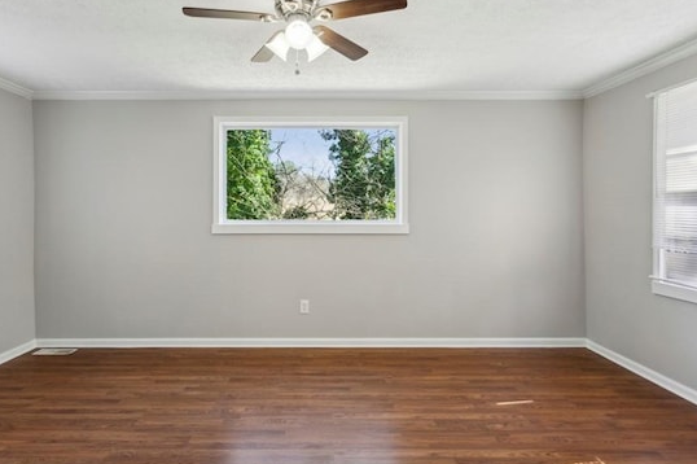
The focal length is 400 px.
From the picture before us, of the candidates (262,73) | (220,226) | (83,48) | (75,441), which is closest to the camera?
(75,441)

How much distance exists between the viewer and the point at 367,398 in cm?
277

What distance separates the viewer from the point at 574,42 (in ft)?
8.88

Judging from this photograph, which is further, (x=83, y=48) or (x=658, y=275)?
(x=658, y=275)

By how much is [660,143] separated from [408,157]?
6.21 ft

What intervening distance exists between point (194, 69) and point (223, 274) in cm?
184

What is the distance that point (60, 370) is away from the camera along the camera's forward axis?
3143 mm

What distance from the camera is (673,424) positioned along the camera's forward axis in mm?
2554

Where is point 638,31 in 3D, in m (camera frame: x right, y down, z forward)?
(1.81, -1.26, 2.57)

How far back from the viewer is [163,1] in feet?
6.70

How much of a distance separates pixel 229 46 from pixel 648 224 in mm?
3415

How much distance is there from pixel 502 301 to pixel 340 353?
1621 millimetres

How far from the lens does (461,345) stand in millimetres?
3885

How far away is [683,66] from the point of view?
288 centimetres

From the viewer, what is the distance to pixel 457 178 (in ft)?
12.7

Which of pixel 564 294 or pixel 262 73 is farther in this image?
pixel 564 294

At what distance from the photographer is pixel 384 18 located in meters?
2.30

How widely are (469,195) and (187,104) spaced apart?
2.84 m

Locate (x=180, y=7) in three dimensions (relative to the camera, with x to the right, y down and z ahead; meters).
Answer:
(-0.93, -1.25, 2.10)

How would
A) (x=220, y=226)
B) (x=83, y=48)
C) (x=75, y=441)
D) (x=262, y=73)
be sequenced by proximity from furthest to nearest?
1. (x=220, y=226)
2. (x=262, y=73)
3. (x=83, y=48)
4. (x=75, y=441)

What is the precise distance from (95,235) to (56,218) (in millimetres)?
405

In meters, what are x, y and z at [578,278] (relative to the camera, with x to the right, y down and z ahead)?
(2.19, 0.43, 3.96)
